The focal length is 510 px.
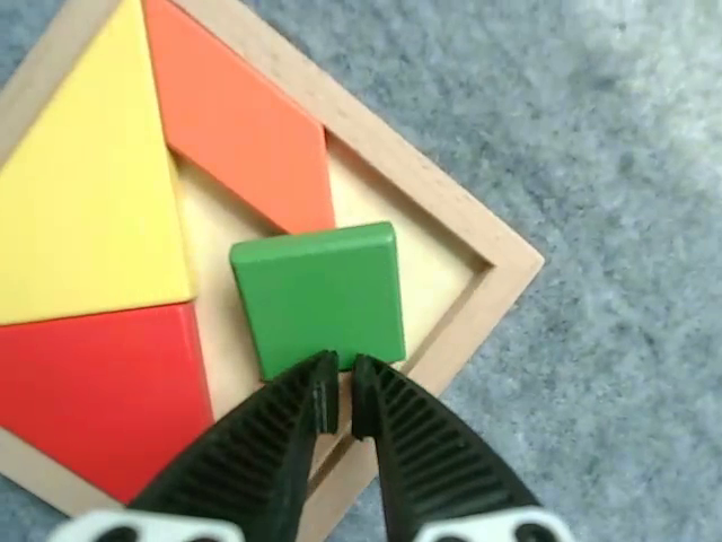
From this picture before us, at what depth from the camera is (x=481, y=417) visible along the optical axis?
0.456ft

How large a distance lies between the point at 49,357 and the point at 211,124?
0.07m

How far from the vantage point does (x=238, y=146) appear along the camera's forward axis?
11.6cm

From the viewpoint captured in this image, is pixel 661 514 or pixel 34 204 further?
pixel 661 514

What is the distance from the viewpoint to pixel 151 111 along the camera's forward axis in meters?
0.11

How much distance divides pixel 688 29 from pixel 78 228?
158 mm

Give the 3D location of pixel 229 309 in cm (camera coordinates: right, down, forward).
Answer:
(-3.6, 1.0, 12.8)

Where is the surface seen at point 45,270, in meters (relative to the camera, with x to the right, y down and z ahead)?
(-0.074, 0.000, 0.115)

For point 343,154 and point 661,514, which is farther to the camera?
point 661,514

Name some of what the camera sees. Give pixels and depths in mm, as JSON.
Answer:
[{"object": "green square", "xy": [319, 296], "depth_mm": 113}, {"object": "wooden tray", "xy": [452, 209], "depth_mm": 124}]

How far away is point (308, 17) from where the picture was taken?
123 mm

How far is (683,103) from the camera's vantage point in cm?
13.3

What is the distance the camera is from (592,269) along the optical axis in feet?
0.45

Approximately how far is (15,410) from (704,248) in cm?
17.8

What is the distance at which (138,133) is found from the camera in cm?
11.4

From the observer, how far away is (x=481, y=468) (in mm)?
87

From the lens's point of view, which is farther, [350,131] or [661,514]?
[661,514]
